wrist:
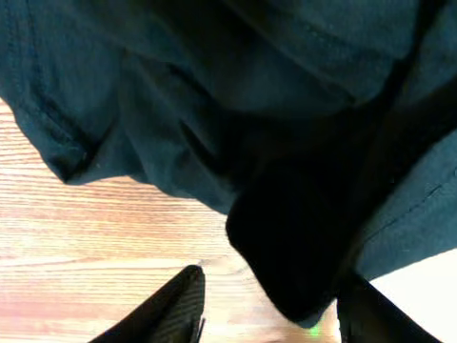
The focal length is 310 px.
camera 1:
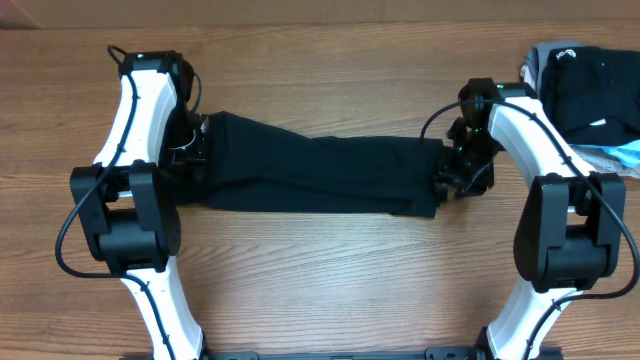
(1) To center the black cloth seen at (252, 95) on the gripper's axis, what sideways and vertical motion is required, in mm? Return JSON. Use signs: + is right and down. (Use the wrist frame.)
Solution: {"right_mm": -7, "down_mm": -47}
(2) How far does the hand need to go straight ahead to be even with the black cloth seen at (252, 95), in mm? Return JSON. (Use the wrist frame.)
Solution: {"estimate_mm": 43}
